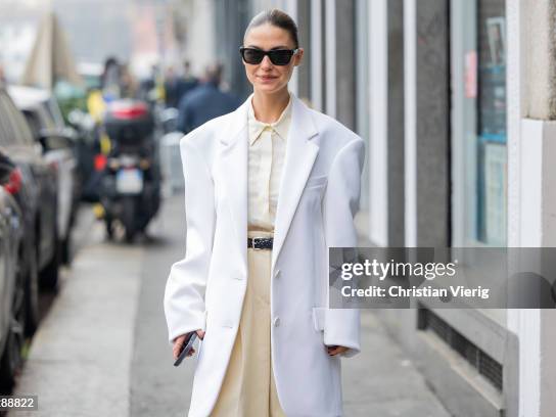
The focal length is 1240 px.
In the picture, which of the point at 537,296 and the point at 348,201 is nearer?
the point at 348,201

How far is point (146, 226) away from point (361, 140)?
9844 millimetres

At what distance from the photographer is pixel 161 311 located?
9528 millimetres

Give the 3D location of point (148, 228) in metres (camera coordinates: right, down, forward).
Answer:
(-1.57, 0.24, 15.12)

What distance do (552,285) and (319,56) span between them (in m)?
8.02

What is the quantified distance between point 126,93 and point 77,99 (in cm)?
325

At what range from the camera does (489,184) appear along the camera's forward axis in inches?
292

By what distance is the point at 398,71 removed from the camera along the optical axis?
8.53 metres

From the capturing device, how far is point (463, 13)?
780 cm

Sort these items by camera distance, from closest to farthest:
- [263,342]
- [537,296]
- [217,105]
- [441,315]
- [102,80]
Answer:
[263,342], [537,296], [441,315], [217,105], [102,80]

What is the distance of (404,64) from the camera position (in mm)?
8371

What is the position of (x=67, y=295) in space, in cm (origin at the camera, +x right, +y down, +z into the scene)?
(-176, 73, 1038)

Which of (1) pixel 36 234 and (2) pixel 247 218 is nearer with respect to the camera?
(2) pixel 247 218

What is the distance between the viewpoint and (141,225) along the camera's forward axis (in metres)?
13.5

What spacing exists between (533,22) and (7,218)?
3.27m

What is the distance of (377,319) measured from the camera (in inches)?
359

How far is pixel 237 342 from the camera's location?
3886 millimetres

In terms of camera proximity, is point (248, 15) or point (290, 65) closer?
point (290, 65)

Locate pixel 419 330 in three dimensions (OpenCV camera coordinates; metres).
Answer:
(0.85, 0.74, 7.48)

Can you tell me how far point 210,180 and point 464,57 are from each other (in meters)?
4.17

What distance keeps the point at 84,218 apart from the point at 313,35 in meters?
5.41

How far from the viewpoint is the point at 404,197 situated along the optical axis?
8590 millimetres

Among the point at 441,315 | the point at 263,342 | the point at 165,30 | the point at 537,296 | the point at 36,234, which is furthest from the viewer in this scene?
the point at 165,30
